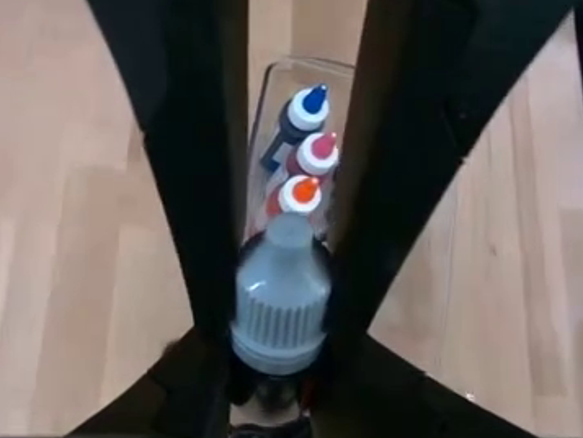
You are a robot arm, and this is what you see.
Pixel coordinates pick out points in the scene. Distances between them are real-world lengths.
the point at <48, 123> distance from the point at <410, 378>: 0.43 m
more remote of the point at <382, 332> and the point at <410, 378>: The point at <382, 332>
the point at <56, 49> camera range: 0.45 m
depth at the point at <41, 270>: 0.40 m
